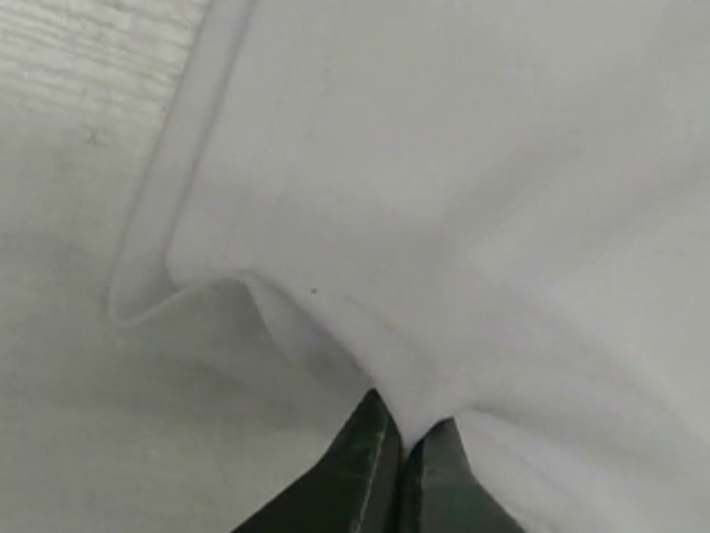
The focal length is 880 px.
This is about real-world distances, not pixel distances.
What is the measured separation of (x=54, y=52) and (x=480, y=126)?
3.87 inches

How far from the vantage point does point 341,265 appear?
21.5 centimetres

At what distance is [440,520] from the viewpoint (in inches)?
3.50

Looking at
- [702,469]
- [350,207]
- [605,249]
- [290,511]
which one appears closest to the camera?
[290,511]

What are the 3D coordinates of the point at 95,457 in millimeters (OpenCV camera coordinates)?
(-58, 43, 203)

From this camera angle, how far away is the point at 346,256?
21.6 cm

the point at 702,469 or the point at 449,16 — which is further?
the point at 702,469

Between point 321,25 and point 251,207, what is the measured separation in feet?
0.145

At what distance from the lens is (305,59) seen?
0.205 metres

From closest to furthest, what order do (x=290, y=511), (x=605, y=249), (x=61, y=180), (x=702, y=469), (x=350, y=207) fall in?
(x=290, y=511), (x=61, y=180), (x=350, y=207), (x=605, y=249), (x=702, y=469)

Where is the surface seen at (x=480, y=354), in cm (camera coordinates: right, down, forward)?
(3.3, 2.4, 23.2)

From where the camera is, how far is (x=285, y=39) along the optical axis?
203mm

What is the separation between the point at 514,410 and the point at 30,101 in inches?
5.54

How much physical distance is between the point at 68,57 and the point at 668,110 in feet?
0.501

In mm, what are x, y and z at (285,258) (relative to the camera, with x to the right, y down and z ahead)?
(-16, -2, 211)

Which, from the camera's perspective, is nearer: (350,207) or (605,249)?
(350,207)

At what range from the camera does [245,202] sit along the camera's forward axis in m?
0.206

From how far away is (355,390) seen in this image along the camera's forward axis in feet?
0.719

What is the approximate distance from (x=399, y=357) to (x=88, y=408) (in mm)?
75

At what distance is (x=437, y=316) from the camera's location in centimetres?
22.6

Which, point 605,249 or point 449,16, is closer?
point 449,16

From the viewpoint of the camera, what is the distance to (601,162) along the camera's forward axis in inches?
9.21

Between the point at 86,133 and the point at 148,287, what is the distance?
35 millimetres
